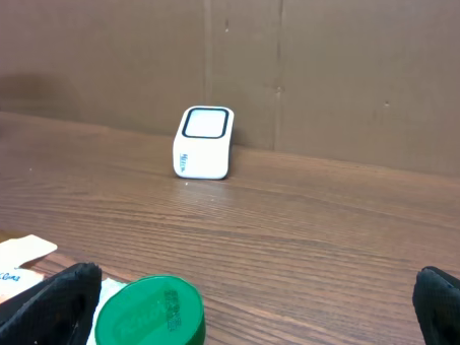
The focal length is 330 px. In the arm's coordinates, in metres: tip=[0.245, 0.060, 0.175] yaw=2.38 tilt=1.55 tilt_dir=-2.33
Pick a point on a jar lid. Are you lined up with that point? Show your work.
Jar lid: pixel (153, 314)
Spot straight below the gripper: below the picture
Gap right in the picture: about -0.063 m
Gap up in the picture: about 0.074 m
Picture right, in the arm's axes = (cos(yaw), sin(yaw)) = (cos(2.38), sin(2.38)) = (-0.724, 0.690)
Picture up, in the arm's axes = (-sin(yaw), cos(yaw)) = (-0.690, -0.724)
Move = gap right * picture right + gap up * picture up = -0.063 * (-0.724, 0.690) + 0.074 * (-0.690, -0.724) = (-0.005, -0.097) m
Goal = tip + move = (0.245, 0.060) + (-0.005, -0.097) = (0.240, -0.037) m
Distance to move = sqrt((-0.005)^2 + (-0.097)^2) = 0.097 m
Lined up (within 0.02 m)? 0.097 >= 0.02, so no
